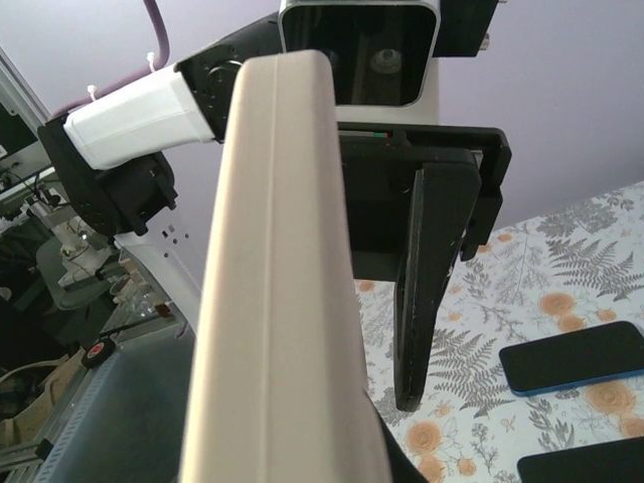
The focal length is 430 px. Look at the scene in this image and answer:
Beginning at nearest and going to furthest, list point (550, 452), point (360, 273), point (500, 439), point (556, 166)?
point (360, 273), point (550, 452), point (500, 439), point (556, 166)

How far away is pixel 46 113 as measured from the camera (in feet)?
2.374

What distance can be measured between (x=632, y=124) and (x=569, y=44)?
0.581ft

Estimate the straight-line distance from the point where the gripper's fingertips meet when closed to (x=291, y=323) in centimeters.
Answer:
4.8

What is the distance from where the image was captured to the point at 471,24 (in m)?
0.121

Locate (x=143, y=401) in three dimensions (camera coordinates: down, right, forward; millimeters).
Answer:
(297, -331, 774)

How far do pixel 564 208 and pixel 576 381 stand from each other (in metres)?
0.348

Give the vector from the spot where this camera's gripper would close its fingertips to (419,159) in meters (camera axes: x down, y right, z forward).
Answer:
(-0.063, 0.038, 0.059)

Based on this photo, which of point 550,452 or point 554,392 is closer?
point 550,452

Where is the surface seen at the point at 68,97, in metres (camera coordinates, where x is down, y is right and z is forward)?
(-0.246, -0.432, 0.709)

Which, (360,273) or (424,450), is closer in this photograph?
(360,273)

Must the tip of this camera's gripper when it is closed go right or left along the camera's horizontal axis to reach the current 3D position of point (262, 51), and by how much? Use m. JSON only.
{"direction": "left", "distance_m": 0.030}

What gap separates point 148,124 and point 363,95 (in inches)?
9.41

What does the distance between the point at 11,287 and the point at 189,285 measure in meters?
3.486

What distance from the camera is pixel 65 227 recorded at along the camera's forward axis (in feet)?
4.197

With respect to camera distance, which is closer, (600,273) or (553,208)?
(600,273)

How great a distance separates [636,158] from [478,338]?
0.446 meters

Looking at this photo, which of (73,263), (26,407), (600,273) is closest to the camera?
(600,273)

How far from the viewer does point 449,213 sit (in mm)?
141

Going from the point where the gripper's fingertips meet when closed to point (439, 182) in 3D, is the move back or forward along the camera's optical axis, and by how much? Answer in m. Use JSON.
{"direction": "forward", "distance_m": 0.050}

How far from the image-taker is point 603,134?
0.732 meters

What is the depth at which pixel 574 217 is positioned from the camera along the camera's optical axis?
707 mm

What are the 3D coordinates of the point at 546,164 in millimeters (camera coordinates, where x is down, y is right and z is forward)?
(-131, 383, 761)

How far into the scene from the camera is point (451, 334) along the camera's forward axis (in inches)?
24.13

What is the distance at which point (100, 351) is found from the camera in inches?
37.11

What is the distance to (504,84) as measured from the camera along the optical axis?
0.695 metres

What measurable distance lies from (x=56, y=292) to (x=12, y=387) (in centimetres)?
37.6
